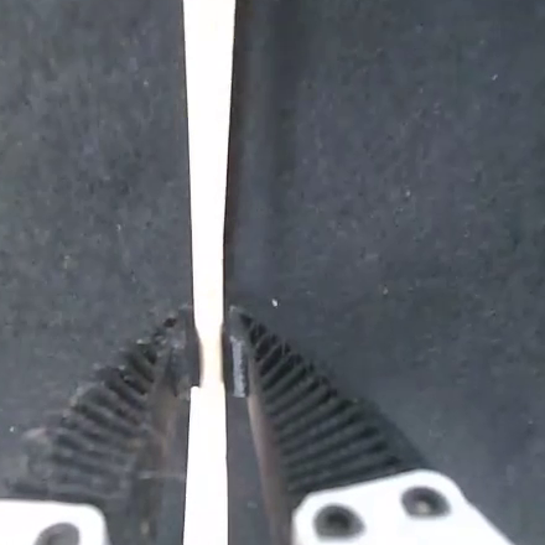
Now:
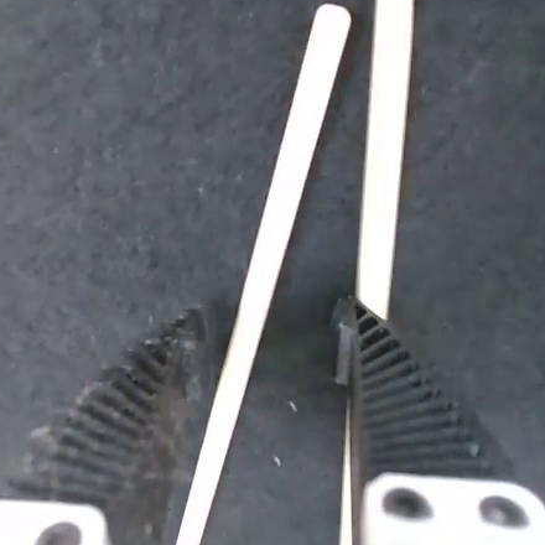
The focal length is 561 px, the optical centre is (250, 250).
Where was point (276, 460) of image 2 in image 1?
hidden
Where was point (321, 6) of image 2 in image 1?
out of view
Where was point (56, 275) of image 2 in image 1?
[17, 198]
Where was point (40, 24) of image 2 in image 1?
out of view
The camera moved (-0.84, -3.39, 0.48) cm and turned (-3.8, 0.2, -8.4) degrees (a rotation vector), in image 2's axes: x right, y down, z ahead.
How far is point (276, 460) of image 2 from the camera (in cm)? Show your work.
Match in image 1: hidden, so can't triangulate
Depth by eye ≈ 14.7 cm
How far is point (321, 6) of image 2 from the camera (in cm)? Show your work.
Match in image 1: out of view, so can't triangulate
Depth by eye ≈ 9.9 cm
